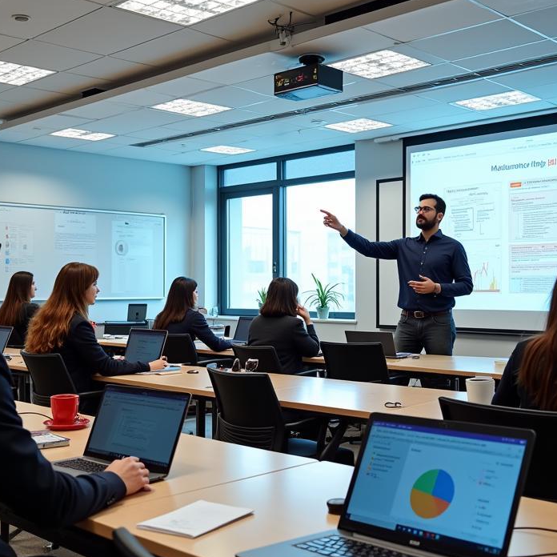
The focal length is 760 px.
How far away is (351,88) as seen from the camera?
6.81 metres

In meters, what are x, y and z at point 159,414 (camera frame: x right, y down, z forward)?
(-0.32, 0.37, 2.05)

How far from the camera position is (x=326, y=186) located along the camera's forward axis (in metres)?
10.1

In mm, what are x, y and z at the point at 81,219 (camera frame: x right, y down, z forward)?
(-2570, -767, 9832)

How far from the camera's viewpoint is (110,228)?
10.2 meters

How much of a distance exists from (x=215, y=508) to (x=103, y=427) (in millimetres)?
618

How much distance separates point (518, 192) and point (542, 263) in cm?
75

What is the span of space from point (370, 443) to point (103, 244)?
29.2 ft

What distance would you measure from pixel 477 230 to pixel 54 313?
5.25m

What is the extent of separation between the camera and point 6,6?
4.79 m

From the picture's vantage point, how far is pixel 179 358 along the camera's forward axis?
572 centimetres

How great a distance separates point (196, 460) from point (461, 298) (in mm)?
6662

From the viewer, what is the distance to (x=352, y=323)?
953 centimetres

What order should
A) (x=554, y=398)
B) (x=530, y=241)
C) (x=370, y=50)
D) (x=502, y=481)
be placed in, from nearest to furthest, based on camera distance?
(x=502, y=481) → (x=554, y=398) → (x=370, y=50) → (x=530, y=241)

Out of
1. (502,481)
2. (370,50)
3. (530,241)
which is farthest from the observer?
(530,241)

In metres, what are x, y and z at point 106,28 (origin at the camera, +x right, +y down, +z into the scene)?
(-1.22, -1.77, 5.36)

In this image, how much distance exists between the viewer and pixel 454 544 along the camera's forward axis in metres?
1.37

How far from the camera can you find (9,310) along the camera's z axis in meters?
6.12

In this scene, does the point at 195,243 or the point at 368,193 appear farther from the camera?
the point at 195,243

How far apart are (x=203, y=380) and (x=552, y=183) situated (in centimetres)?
483

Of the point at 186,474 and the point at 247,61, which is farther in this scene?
the point at 247,61

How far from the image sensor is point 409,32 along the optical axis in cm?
531

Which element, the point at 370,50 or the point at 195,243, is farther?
the point at 195,243
